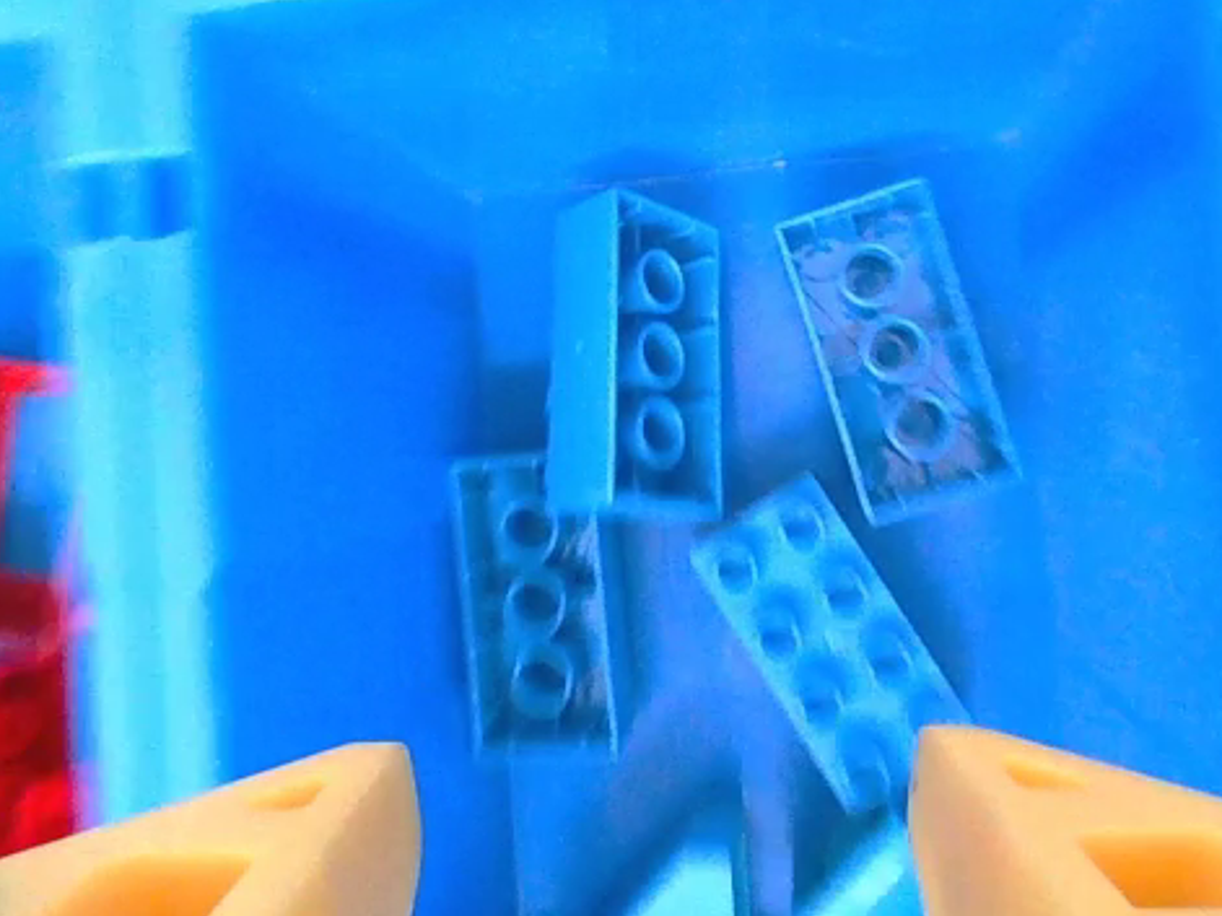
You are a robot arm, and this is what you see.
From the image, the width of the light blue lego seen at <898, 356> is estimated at 3 cm.
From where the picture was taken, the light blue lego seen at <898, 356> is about 21 cm away.
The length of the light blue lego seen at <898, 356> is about 6 cm.
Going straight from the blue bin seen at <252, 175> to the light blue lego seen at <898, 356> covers 13 cm.
